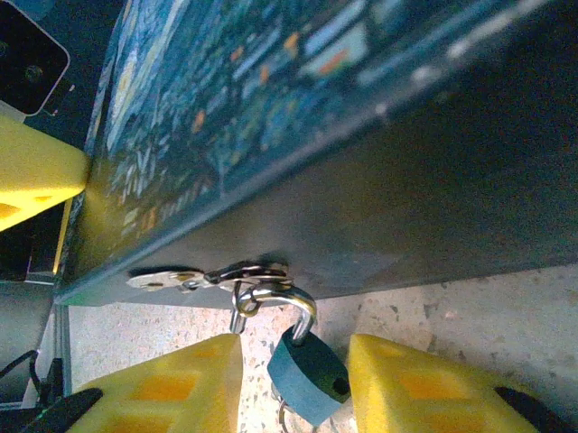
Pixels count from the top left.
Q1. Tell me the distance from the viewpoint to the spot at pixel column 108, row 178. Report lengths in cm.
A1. 9.2 cm

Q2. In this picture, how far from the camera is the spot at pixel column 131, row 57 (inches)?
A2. 4.3 in

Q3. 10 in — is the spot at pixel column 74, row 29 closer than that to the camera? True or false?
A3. false

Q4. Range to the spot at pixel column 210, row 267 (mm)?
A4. 68 mm

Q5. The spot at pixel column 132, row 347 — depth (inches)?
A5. 10.7 in

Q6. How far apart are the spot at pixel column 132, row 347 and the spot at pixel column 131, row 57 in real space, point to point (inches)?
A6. 9.1 in

